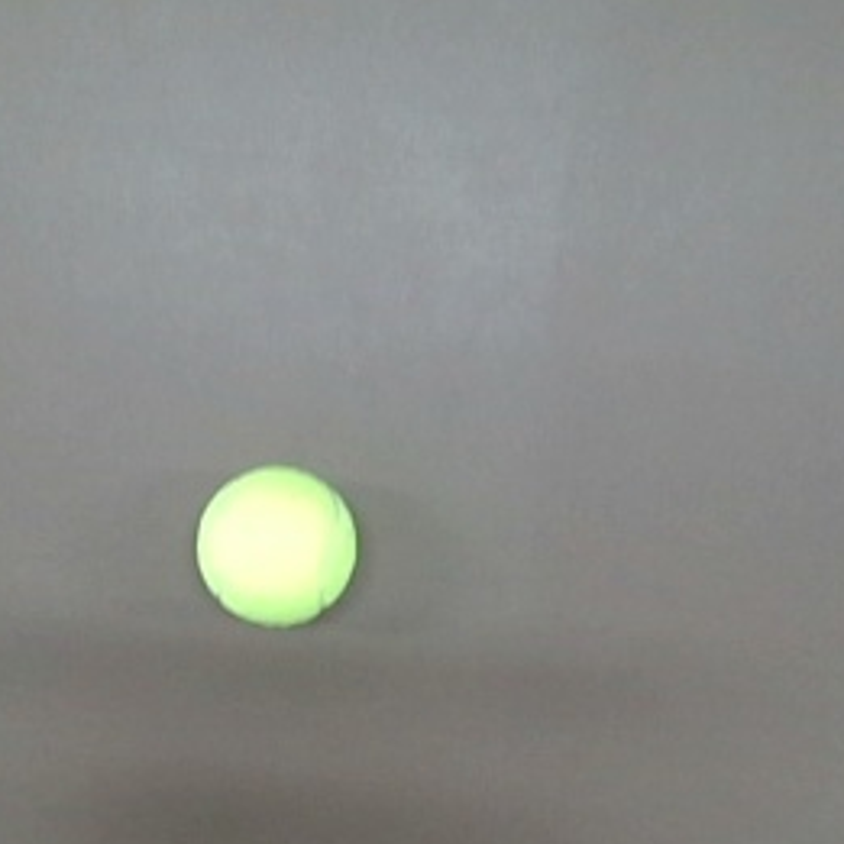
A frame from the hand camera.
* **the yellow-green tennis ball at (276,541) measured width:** 0.065 m
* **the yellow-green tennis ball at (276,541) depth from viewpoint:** 0.507 m
